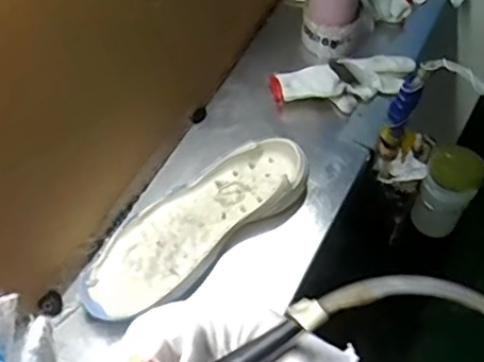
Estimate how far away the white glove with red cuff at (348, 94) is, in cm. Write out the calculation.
Opposite edges: (272, 96), (415, 66)
True size ≈ 19.2 cm
Size in the image = √((415 - 272)² + (96 - 66)²) = 146 px
Focal length ≈ 640 px
Distance = focal length · true size / size in the image = 640 · 19.2 / 146 = 84.2 cm
